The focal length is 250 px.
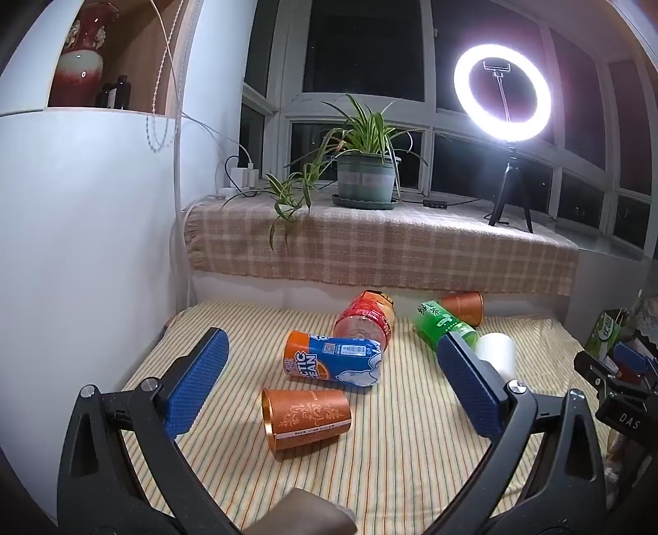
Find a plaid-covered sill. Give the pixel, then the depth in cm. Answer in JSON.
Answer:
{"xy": [383, 247], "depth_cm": 45.1}

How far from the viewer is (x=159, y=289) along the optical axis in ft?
1.38

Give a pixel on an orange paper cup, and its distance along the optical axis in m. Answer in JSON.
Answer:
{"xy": [306, 418], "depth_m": 0.206}

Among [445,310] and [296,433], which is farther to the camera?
[445,310]

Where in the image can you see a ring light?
[502,93]

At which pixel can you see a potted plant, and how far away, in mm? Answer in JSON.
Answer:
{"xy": [366, 173], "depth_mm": 501}

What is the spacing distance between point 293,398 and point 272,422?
37mm

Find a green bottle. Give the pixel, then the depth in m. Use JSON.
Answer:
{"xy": [442, 325], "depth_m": 0.367}

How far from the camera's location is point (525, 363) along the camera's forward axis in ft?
1.07

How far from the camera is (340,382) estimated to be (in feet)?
1.04

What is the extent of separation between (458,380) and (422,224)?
39.0 cm

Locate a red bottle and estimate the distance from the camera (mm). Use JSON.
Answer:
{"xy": [366, 317], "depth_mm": 341}

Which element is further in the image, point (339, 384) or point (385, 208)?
point (385, 208)

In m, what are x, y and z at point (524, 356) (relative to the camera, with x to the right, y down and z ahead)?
(0.361, 0.179, 0.343)

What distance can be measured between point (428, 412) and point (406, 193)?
1021mm

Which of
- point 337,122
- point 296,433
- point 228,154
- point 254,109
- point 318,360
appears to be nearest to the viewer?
point 296,433

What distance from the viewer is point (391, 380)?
0.33 metres

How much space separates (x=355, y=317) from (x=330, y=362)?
0.08 m

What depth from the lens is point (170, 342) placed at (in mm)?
359

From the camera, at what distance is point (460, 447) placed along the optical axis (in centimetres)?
20.7

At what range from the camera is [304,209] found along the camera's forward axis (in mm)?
463

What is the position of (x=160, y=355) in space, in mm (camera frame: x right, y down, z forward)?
(-278, 155, 325)

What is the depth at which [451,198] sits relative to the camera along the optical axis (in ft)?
3.65
